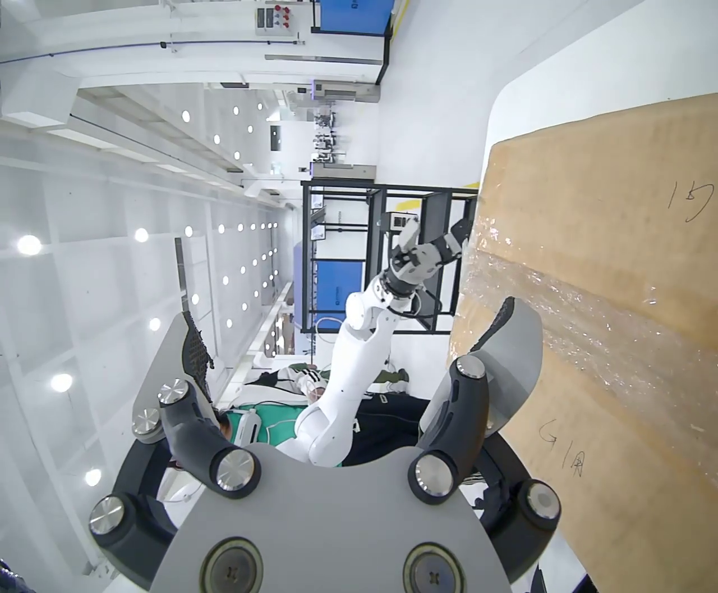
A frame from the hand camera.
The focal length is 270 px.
which one is more distant the point at <360, 23> or the point at <484, 38>
the point at <360, 23>
please estimate depth for the point at <130, 244>
Measure in metres. Round it.
about 3.4m
Quick check: how far is the point at <130, 244> from the point at <484, 38>? Measure in metres. Round it.
about 4.1m
